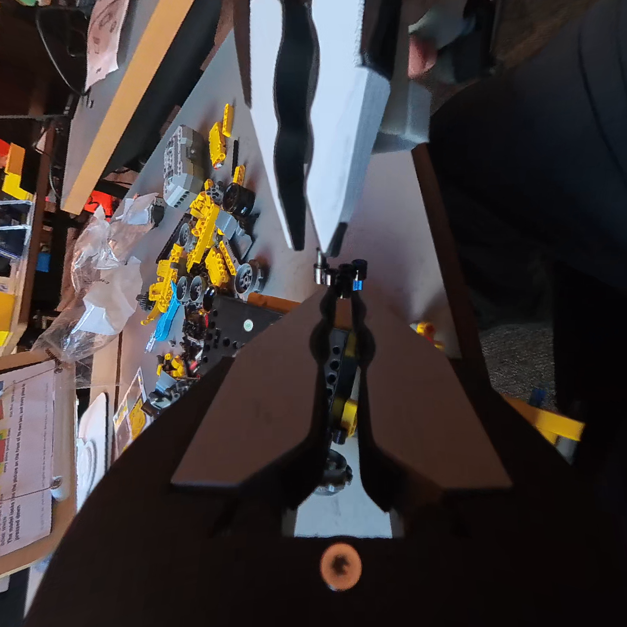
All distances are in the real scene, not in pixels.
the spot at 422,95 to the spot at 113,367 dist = 26.0 in.
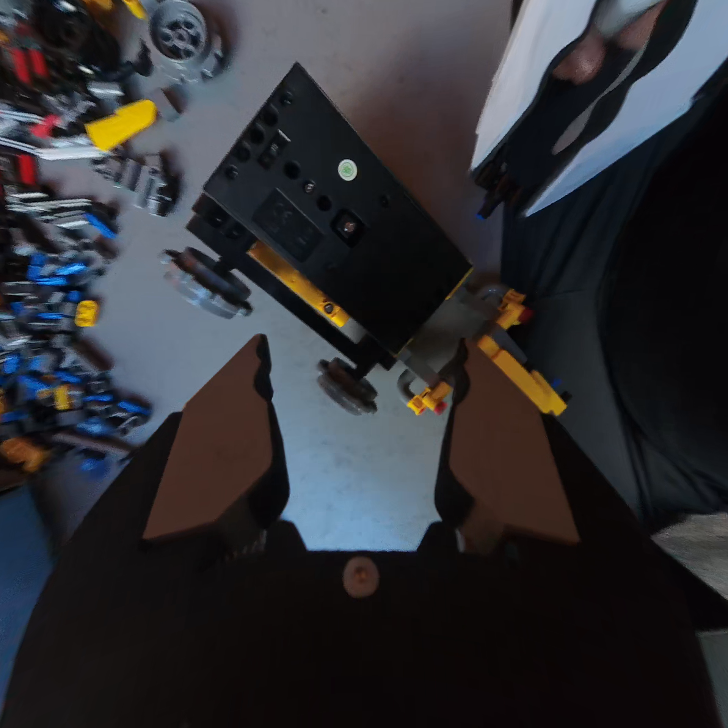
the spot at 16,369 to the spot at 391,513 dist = 9.6 in.
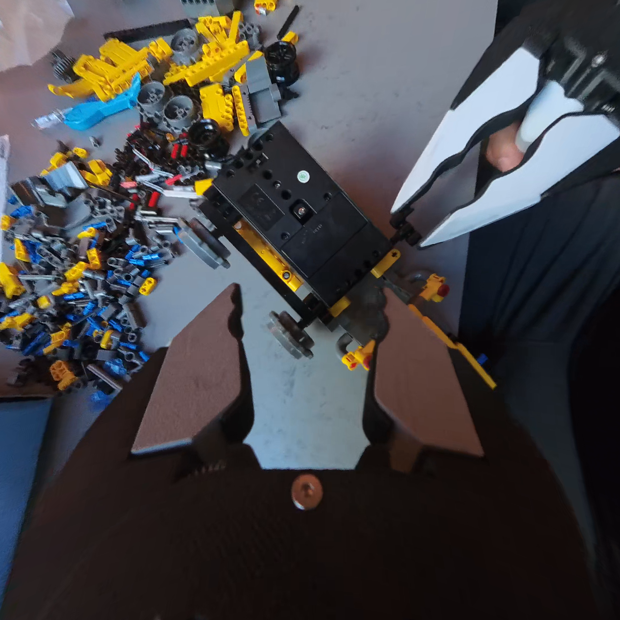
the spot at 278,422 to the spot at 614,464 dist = 10.3 in.
